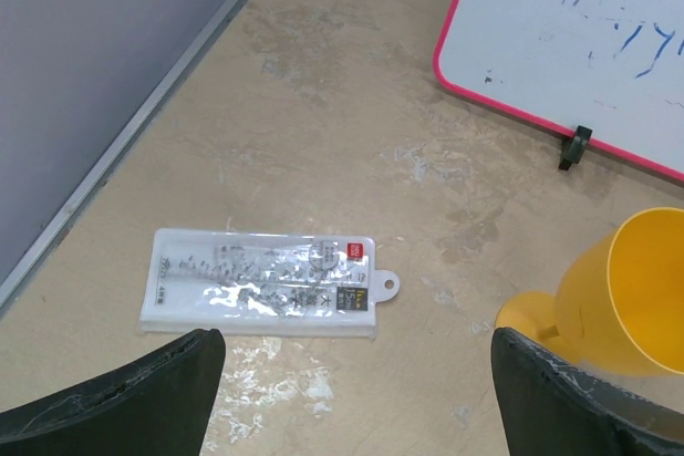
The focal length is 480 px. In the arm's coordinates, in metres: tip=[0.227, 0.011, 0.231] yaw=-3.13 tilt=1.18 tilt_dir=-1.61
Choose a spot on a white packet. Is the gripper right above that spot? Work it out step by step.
White packet: pixel (257, 285)
Where the gripper would land: (334, 392)
Gap right in the picture ≈ -0.063 m
Gap up in the picture ≈ 0.081 m
Picture right, in the arm's axes = (cos(yaw), sin(yaw)) = (cos(-3.13), sin(-3.13)) = (-1.000, -0.012)
Picture up, in the arm's axes = (-sin(yaw), cos(yaw)) = (0.012, -1.000)
Move = gap right × picture right + gap up × picture up = -0.063 × (-1.000, -0.012) + 0.081 × (0.012, -1.000) = (0.064, -0.080) m
Target = tip + move = (0.227, 0.011) + (0.064, -0.080) = (0.291, -0.069) m
Length of the move = √(0.064² + (-0.080)²) = 0.102 m
Lined up (within 0.02 m)? 0.102 ≥ 0.02, so no
